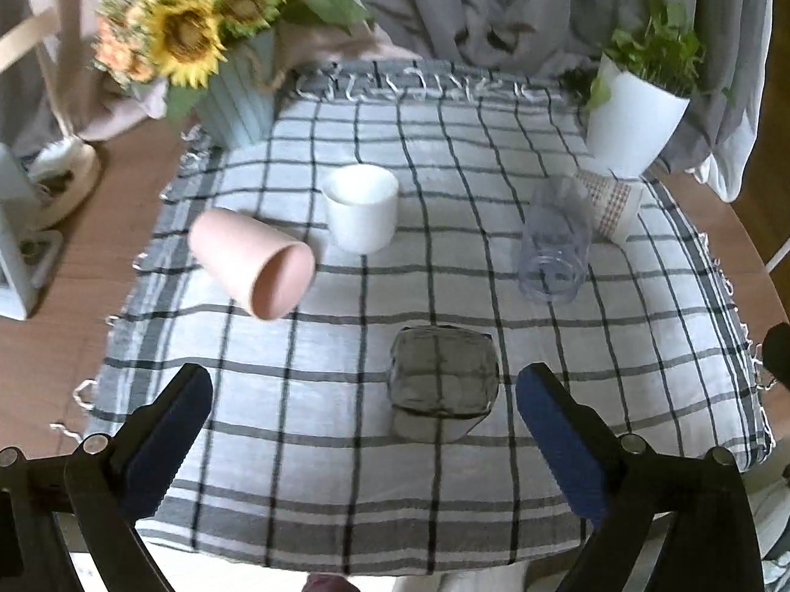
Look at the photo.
will need to grip the pink cup at column 245, row 242, how wide is it
A. 6 centimetres B. 1 centimetre C. 3 centimetres D. 2 centimetres

A. 6 centimetres

Before I do anything, I need to know how wide the white cup at column 359, row 193 is.
A. 12 centimetres B. 24 centimetres C. 6 centimetres D. 3 centimetres

C. 6 centimetres

How far from the camera would you say the checked cloth is?
A. 23 centimetres B. 49 centimetres

A. 23 centimetres

In this picture, how far from the camera is the white plant pot at column 631, row 128?
A. 23 centimetres B. 36 centimetres C. 59 centimetres

B. 36 centimetres

How much distance lies between the white plant pot at column 631, row 128 and the white cup at column 359, row 193, point to point?
A. 60 centimetres B. 37 centimetres C. 22 centimetres

B. 37 centimetres

